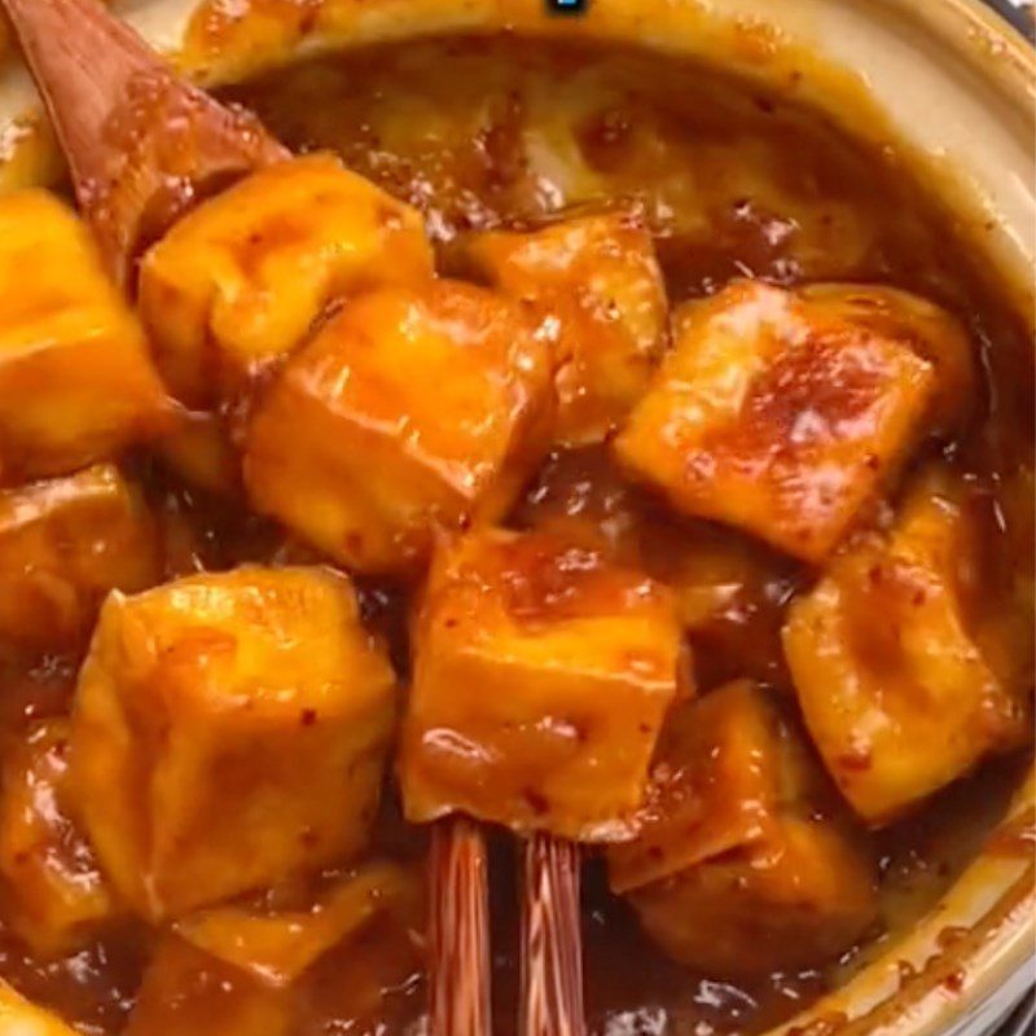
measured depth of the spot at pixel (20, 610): 311 millimetres
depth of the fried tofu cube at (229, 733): 293 millimetres
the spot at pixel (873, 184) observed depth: 325 millimetres
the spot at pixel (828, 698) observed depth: 305 millimetres
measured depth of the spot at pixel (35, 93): 320 millimetres
